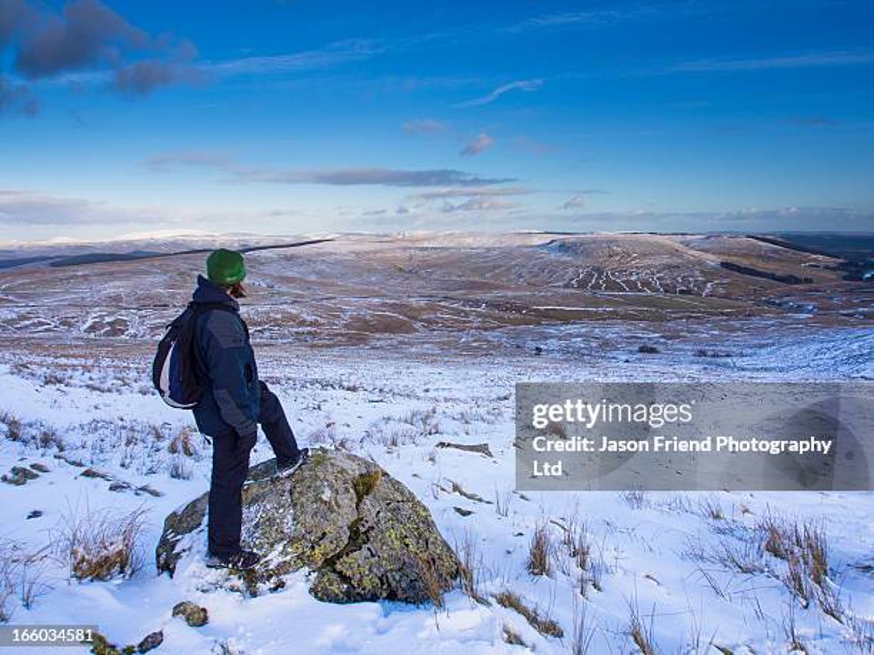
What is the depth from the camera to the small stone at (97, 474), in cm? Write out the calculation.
Opposite edges: (79, 474), (110, 479)
Physical size across the view ≈ 34.8 cm
Apparent size = √((110 - 79)² + (479 - 474)²) = 31 px
Focal length ≈ 560 px
Distance from the camera = focal length × physical size / apparent size = 560 × 34.8 / 31 = 628.6 cm
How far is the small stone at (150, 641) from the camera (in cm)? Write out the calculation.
Opposite edges: (136, 650), (163, 634)
Physical size across the view ≈ 18.1 cm
Apparent size = √((163 - 136)² + (650 - 634)²) = 31 px
Distance from the camera = focal length × physical size / apparent size = 560 × 18.1 / 31 = 327.0 cm
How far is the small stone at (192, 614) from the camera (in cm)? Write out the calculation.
Opposite edges: (172, 607), (208, 622)
Physical size across the view ≈ 24.5 cm
Apparent size = √((208 - 172)² + (622 - 607)²) = 39 px
Distance from the camera = focal length × physical size / apparent size = 560 × 24.5 / 39 = 351.8 cm
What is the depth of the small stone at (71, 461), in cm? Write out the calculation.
Opposite edges: (54, 455), (85, 466)
Physical size across the view ≈ 40.9 cm
Apparent size = √((85 - 54)² + (466 - 455)²) = 33 px
Distance from the camera = focal length × physical size / apparent size = 560 × 40.9 / 33 = 694.1 cm
